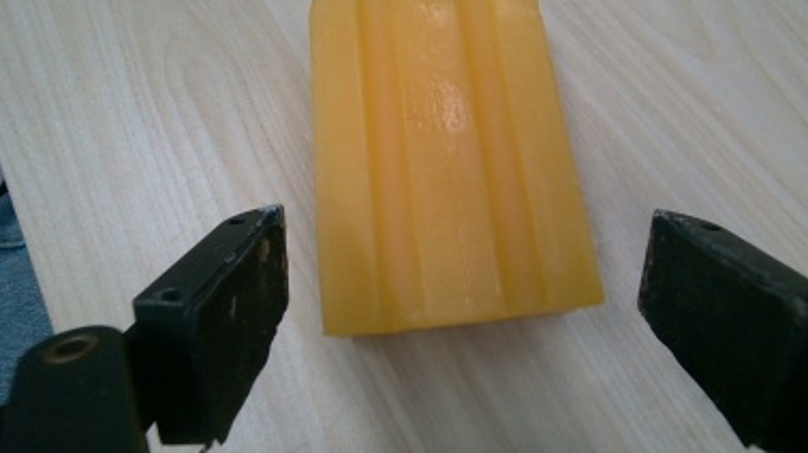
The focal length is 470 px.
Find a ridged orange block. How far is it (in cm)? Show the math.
Position in the image: (454, 242)
Opposite edges: (314, 161), (567, 136)
Span in the image = √((567 - 314)² + (161 - 136)²) = 254 px
Physical span ≈ 7.2 cm
Distance from the camera = focal length · physical span / span in the image = 470 · 7.2 / 254 = 13.3 cm
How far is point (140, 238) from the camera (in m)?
0.154
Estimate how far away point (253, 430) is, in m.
0.137
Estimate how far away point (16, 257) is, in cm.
24.8
